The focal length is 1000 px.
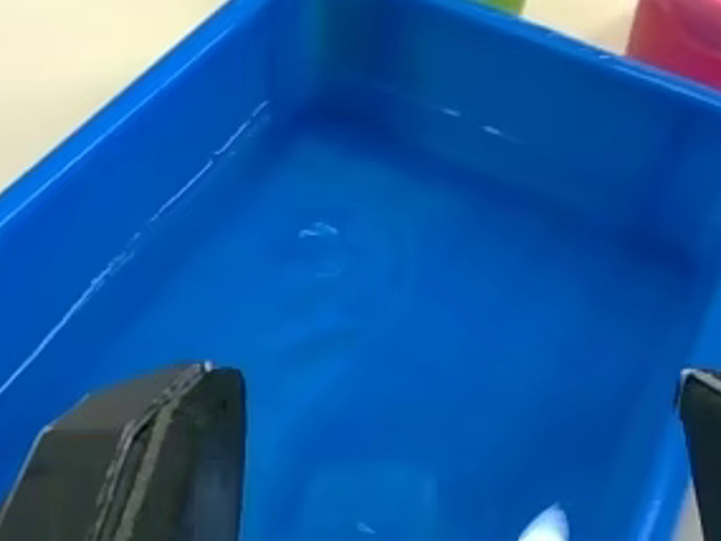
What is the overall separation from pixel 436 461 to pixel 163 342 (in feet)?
0.284

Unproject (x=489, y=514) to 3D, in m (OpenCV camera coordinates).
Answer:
(0.034, 0.065, 0.256)

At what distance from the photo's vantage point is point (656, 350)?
1.011ft

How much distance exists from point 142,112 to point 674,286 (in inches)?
7.05

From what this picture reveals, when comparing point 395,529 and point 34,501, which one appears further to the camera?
point 395,529

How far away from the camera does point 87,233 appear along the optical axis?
273 millimetres

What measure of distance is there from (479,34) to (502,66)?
13 mm

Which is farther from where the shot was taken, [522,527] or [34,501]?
[522,527]

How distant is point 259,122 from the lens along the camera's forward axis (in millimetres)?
348

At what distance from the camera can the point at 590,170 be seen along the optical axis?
1.094 ft

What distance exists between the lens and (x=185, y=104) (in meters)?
0.301

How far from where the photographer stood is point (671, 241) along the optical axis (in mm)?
333

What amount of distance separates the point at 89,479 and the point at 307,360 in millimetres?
225

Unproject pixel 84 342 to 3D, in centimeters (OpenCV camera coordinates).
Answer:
(-7.7, 2.1, 28.0)

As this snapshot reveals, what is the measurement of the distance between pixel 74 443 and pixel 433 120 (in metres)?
0.289

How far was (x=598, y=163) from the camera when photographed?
1.088 ft

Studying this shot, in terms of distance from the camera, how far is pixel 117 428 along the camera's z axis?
0.074 m

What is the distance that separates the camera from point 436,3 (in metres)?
0.333

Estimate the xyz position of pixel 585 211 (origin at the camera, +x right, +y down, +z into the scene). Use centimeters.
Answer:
(7.7, -2.0, 33.9)

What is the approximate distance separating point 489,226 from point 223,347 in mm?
101
